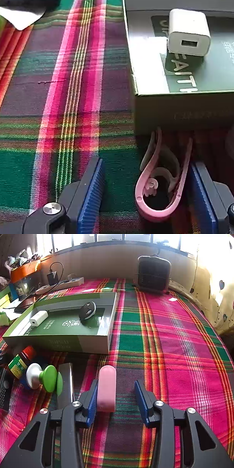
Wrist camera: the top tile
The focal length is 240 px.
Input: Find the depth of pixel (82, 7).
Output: Approximately 23.0 cm
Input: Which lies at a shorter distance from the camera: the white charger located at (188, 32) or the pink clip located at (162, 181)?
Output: The pink clip
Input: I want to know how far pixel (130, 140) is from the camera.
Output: Approximately 13.9 cm
